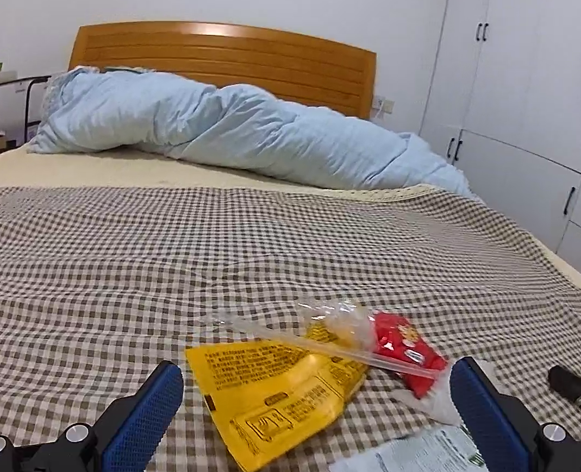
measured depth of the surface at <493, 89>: 141.2 cm
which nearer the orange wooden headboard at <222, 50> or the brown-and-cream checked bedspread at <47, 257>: the brown-and-cream checked bedspread
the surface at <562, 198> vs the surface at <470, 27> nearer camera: the surface at <562, 198>
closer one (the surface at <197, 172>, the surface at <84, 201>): the surface at <84, 201>
